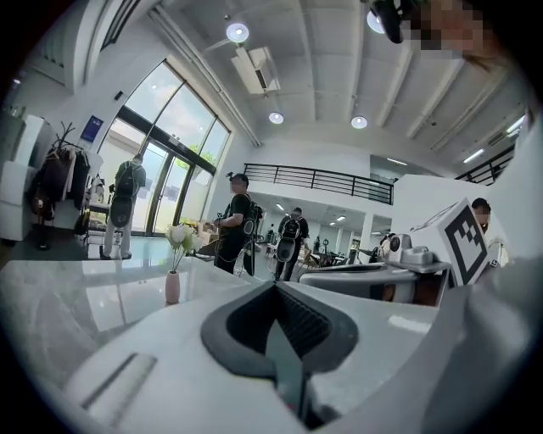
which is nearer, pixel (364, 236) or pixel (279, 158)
pixel (364, 236)
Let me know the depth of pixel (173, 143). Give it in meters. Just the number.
2.56
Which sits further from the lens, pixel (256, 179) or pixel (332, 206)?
pixel (256, 179)
